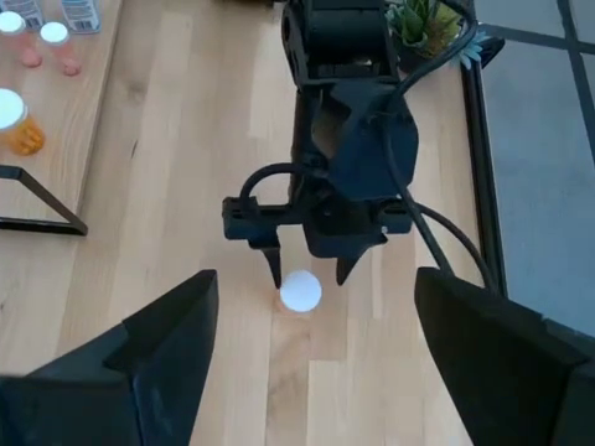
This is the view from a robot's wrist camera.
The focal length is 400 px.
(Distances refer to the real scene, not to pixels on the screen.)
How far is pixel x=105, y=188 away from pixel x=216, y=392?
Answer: roughly 27.9 centimeters
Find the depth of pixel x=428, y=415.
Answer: roughly 49.0 centimeters
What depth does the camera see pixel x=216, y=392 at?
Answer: roughly 44.8 centimeters
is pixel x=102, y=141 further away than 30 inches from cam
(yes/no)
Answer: no
